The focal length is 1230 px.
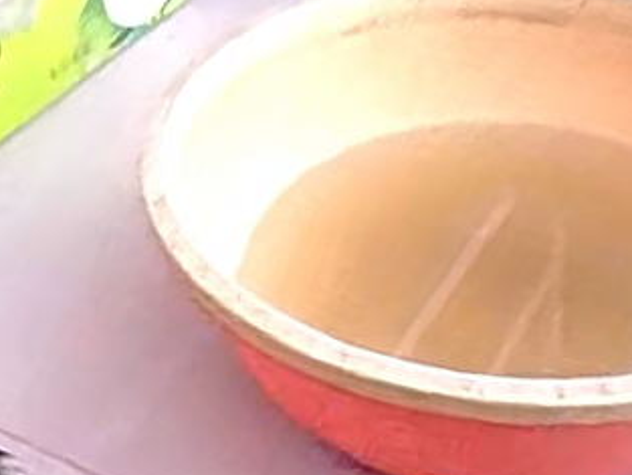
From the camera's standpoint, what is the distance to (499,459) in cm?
59.5

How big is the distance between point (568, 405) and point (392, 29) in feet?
1.16

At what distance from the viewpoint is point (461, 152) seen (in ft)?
2.61

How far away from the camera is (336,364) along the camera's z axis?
0.50m

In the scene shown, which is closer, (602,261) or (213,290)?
(213,290)

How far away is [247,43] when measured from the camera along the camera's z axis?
28.55 inches

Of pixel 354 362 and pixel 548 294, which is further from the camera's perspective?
pixel 548 294

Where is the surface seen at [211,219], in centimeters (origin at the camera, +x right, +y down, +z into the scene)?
(-6.4, -1.1, 75.1)

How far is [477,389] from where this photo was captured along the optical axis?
48.6 centimetres

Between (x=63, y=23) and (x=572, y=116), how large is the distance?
38.2cm

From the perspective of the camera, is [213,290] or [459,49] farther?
[459,49]

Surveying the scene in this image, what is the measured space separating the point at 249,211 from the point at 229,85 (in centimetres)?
8.5

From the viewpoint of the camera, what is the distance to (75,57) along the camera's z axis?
0.93 metres

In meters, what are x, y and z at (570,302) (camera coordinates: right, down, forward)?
(0.166, 0.042, 0.802)

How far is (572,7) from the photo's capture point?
75.3cm

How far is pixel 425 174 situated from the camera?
79.9 cm

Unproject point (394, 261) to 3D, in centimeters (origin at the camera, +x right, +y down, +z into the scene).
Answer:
(5.3, 1.6, 82.2)

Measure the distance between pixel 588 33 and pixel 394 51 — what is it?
12.2 cm

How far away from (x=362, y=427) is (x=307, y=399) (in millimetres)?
30

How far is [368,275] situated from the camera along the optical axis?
82.3 cm

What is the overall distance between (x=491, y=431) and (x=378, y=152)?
0.834 feet
